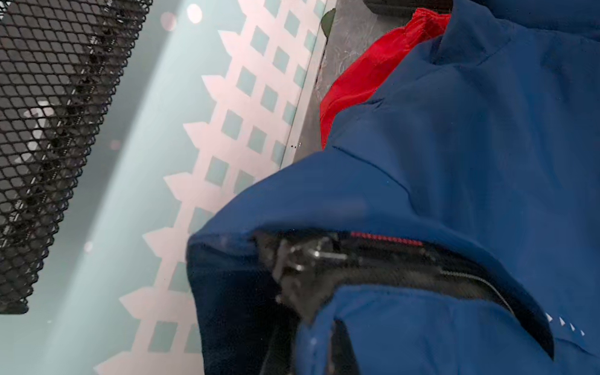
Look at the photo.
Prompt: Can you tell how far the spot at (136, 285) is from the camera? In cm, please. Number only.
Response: 45.3

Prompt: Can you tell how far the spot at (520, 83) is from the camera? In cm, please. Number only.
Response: 30.7

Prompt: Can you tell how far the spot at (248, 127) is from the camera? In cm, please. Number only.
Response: 55.2

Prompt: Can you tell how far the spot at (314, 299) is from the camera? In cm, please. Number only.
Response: 9.0

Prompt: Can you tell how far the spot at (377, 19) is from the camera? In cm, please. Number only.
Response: 55.0

